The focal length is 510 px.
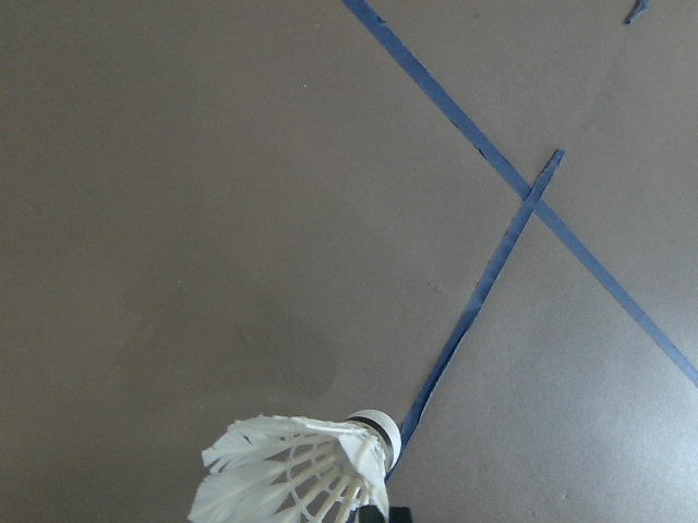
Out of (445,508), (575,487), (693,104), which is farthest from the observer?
(693,104)

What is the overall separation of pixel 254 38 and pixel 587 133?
0.720 ft

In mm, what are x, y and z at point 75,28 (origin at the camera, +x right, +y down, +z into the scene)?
(-104, -92, 194)

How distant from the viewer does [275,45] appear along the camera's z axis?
0.231m

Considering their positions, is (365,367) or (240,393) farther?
(365,367)

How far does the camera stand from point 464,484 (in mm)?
295

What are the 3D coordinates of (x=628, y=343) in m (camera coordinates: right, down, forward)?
(0.195, 0.051, 0.357)

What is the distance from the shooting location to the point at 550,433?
1.066 feet

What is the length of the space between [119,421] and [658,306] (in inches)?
14.09

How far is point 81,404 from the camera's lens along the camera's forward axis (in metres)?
0.203

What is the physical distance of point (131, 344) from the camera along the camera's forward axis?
0.210 metres

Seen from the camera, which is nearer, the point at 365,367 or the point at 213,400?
the point at 213,400

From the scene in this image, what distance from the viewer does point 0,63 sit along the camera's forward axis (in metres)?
0.184

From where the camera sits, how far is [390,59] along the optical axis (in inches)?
10.19

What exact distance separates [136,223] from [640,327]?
33.6 centimetres

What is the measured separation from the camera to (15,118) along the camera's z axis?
0.616 feet

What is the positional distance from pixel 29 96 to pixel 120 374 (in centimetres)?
11.1

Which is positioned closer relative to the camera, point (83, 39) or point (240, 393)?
point (83, 39)

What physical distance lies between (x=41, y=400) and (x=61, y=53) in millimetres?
132

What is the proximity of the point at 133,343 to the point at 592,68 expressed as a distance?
31.3 cm

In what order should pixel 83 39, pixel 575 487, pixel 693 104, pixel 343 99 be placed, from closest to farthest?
1. pixel 83 39
2. pixel 343 99
3. pixel 575 487
4. pixel 693 104

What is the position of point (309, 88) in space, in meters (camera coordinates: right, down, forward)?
(-0.018, -0.085, 0.239)

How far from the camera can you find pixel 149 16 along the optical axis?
0.206 metres
